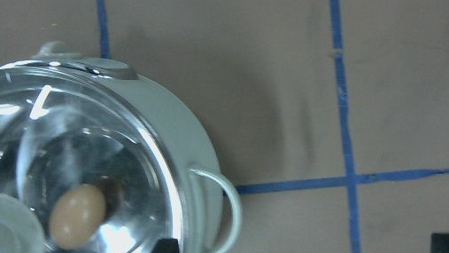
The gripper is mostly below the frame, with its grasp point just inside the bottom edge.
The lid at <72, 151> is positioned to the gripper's left.
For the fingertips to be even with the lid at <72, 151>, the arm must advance 0.23m.
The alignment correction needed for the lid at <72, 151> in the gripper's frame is 0.20m to the left and 0.02m down.
